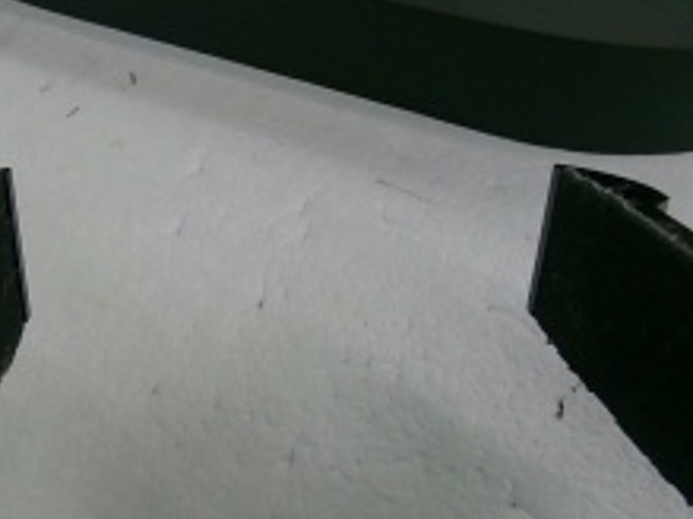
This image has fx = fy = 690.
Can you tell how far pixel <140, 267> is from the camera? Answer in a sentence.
Along the camera's viewing axis, pixel <140, 267> is 14.5cm out.

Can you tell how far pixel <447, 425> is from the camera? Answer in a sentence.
Along the camera's viewing axis, pixel <447, 425> is 12.7cm out.

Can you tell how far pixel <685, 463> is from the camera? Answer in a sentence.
Along the camera's viewing axis, pixel <685, 463> is 8.2cm out.

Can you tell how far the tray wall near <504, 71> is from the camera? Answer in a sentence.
Along the camera's viewing axis, the tray wall near <504, 71> is 16.0cm out.

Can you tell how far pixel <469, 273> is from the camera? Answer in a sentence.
Along the camera's viewing axis, pixel <469, 273> is 14.8cm out.

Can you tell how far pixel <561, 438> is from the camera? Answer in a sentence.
Along the camera's viewing axis, pixel <561, 438> is 12.7cm out.

